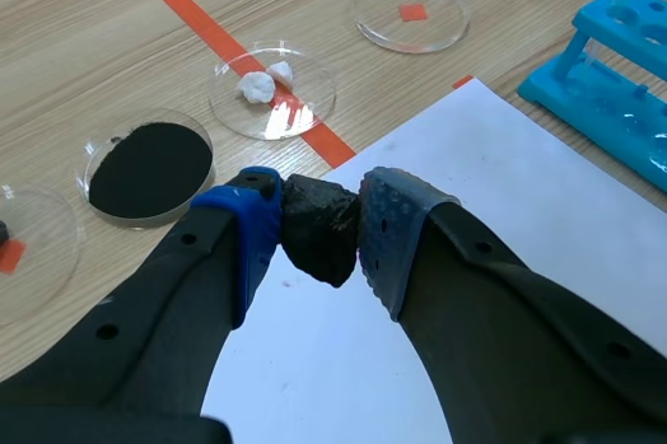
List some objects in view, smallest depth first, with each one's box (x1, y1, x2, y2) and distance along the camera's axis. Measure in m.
1. black powder: [89, 122, 213, 219]; 0.326 m
2. clear petri dish: [76, 108, 215, 229]; 0.328 m
3. white chunk: [237, 71, 275, 104]; 0.350 m
4. clear petri dish: [209, 41, 336, 140]; 0.359 m
5. white chunk: [266, 61, 293, 89]; 0.361 m

